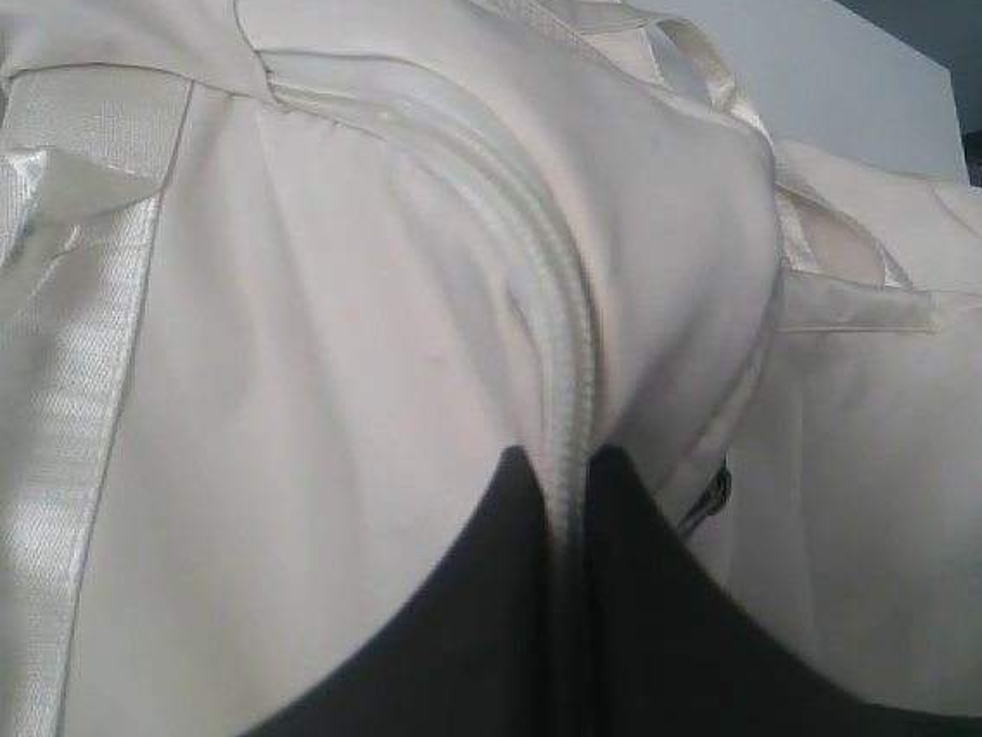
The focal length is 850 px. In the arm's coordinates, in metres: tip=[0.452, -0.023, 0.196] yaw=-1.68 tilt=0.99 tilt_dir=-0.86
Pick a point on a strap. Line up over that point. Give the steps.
Strap: pixel (90, 132)
Where the gripper would land: (148, 530)
Offset right in the picture ~ -0.023 m
Offset up in the picture ~ 0.106 m
Picture right, in the arm's axes = (cos(yaw), sin(yaw)) = (cos(-1.68), sin(-1.68)) = (-0.109, -0.994)
Picture up, in the arm's axes = (-sin(yaw), cos(yaw)) = (0.994, -0.109)
Move = offset right * picture right + offset up * picture up = -0.023 * (-0.109, -0.994) + 0.106 * (0.994, -0.109) = (0.108, 0.011) m
Target = tip + move = (0.452, -0.023) + (0.108, 0.011) = (0.560, -0.012) m
Length of the move = sqrt(0.108**2 + 0.011**2) = 0.109 m
Lined up before moving (within 0.02 m)? 0.109 >= 0.02, so no
